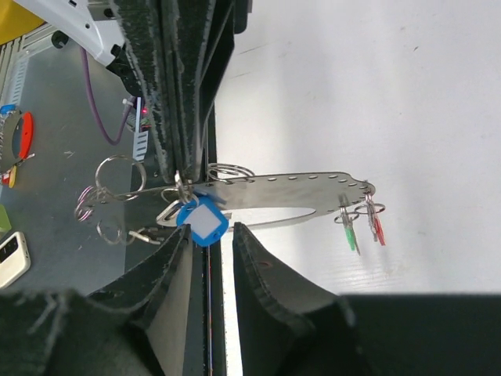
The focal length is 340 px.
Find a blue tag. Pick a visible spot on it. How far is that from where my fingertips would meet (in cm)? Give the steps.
Where the fingertips would meet: pixel (211, 231), depth ~ 14.9 cm
Blue tag: pixel (199, 215), depth ~ 15.8 cm
Ahead = object depth - fingertip depth = 15.8 - 14.9 = 0.9 cm
Right of the fingertips ~ -0.6 cm
Down from the fingertips ~ -0.7 cm
Straight-line distance = sqrt(ahead**2 + right**2 + down**2) = sqrt(0.9**2 + (-0.6)**2 + (-0.7)**2) = 1.3 cm
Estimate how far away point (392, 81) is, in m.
0.411
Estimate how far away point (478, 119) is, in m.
0.358
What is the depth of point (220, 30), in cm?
14.9
